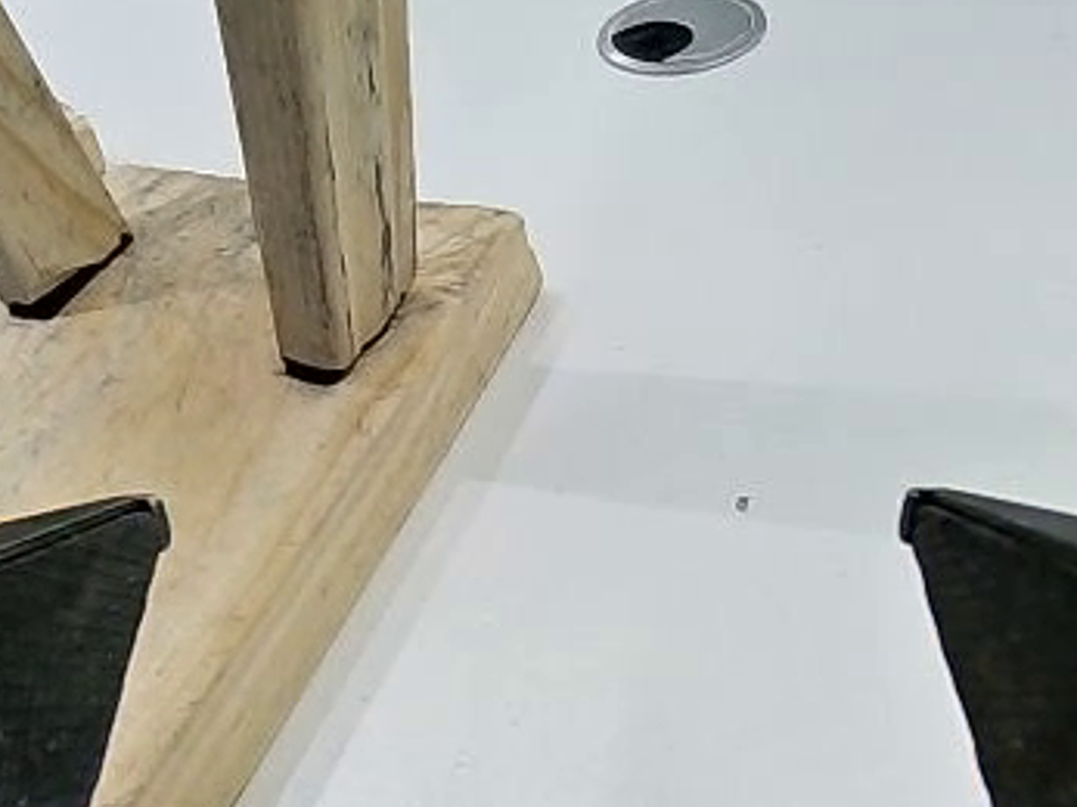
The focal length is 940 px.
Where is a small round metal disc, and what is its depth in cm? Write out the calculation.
Position in the image: (678, 32)
Endpoints: (600, 31), (761, 31)
Size in pixels = 761 - 600 = 161 px
True size ≈ 5.7 cm
Distance = focal length · true size / size in pixels = 940 · 5.7 / 161 = 33.3 cm
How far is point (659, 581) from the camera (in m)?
0.193
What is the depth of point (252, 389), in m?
0.215
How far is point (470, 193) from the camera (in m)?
0.293
